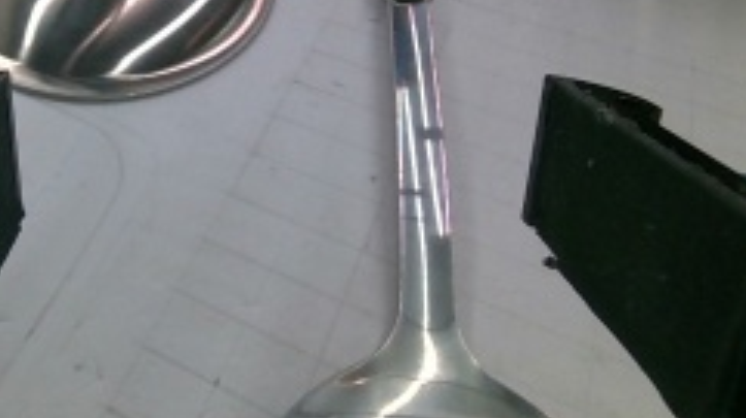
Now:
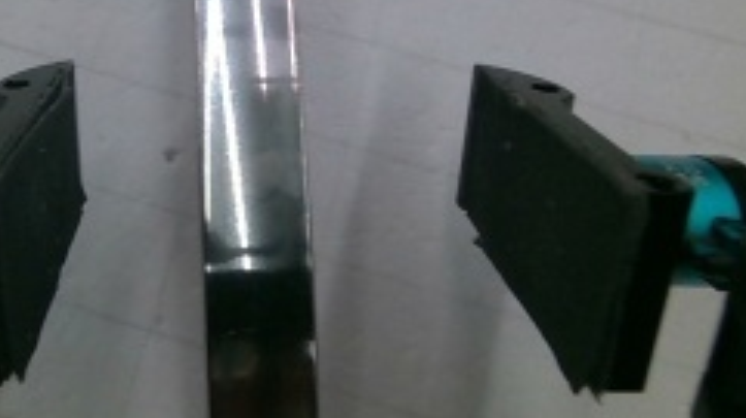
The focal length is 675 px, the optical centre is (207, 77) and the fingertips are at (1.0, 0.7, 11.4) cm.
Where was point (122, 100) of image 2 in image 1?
[349, 153]
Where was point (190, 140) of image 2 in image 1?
[383, 175]
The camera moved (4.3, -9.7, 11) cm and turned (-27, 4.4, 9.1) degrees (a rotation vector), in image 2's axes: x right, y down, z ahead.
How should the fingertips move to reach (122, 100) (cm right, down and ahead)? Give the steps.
In image 1: (349, 153)
Lens distortion: small
Corrected for the turn = (349, 153) rotated by (27, -4.4, -9.1) degrees = (287, -195)
Disparity in y = -195 - 100 = -295 px
Pixels from centre = -195 - 77 = -272 px
Depth = (focal length × move down - pixels from centre × move ahead) / disparity = (675 × (-9.7) - (-272) × 11) / (-295) = (-6547.5 - (-2992)) / (-295) = -3555.5 / (-295) = 12.1 cm
Right of the camera = (x - centre x) × depth / focal length = (122 - 207) × 12.1 / 675 = -1.5 cm
Down from the camera = (y - centre y) × depth / focal length = (100 - 77) × 12.1 / 675 = 0.4 cm
Offset = (right, down, depth) - fingertips = (-1.5, 0.4, 12.1) - (1.0, 0.7, 11.4) = (-2.5, -0.3, 0.7) cm
Is that point where the fingertips would close? maybe
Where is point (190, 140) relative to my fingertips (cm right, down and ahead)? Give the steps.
In image 1: (383, 175)
Lens distortion: small
Corrected for the turn = (383, 175) rotated by (27, -4.4, -9.1) degrees = (323, -177)
Disparity in y = -177 - 140 = -317 px
Pixels from centre = -177 - 77 = -254 px
Depth = (focal length × move down - pixels from centre × move ahead) / disparity = (675 × (-9.7) - (-254) × 11) / (-317) = (-6547.5 - (-2794)) / (-317) = -3753.5 / (-317) = 11.8 cm
Right of the camera = (x - centre x) × depth / focal length = (190 - 207) × 11.8 / 675 = -0.3 cm
Down from the camera = (y - centre y) × depth / focal length = (140 - 77) × 11.8 / 675 = 1.1 cm
Offset = (right, down, depth) - fingertips = (-0.3, 1.1, 11.8) - (1.0, 0.7, 11.4) = (-1.3, 0.4, 0.4) cm
Is that point where the fingertips would close? yes
